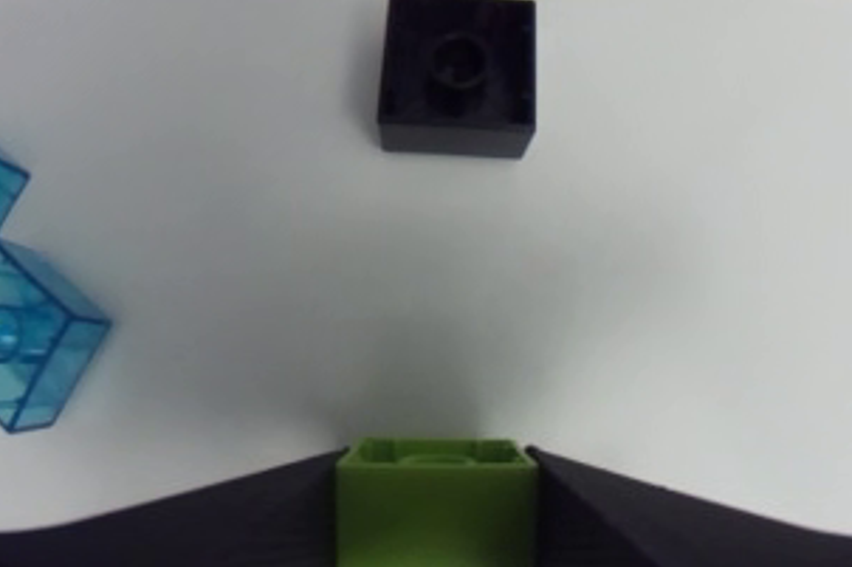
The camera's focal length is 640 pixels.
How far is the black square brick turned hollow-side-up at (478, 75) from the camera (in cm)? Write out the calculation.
Physical span ≈ 3.2 cm
Edges: (381, 70), (535, 79)
Span in the image = √((535 - 381)² + (79 - 70)²) = 154 px
Distance = focal length × physical span / span in the image = 640 × 3.2 / 154 = 13.3 cm
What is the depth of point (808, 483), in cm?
14.0
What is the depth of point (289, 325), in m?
0.14
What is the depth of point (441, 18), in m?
0.13
